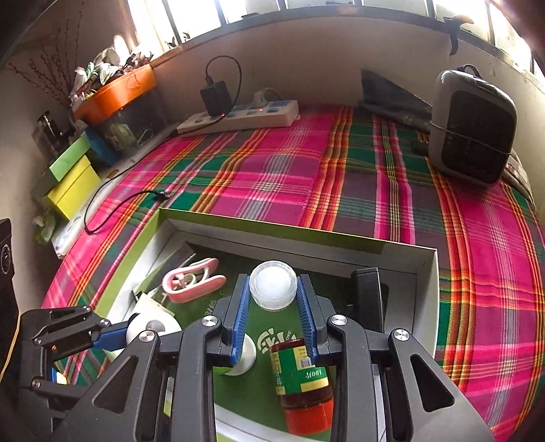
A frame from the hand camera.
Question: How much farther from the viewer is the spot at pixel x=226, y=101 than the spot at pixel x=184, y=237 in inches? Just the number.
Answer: 5.9

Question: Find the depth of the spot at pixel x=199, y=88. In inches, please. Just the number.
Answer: 16.3

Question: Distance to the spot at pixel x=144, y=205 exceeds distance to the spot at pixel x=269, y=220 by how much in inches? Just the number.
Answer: 2.7

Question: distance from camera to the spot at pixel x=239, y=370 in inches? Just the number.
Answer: 4.6

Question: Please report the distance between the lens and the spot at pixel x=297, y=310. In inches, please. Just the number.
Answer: 5.4

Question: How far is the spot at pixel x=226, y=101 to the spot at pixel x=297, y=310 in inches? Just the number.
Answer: 15.4

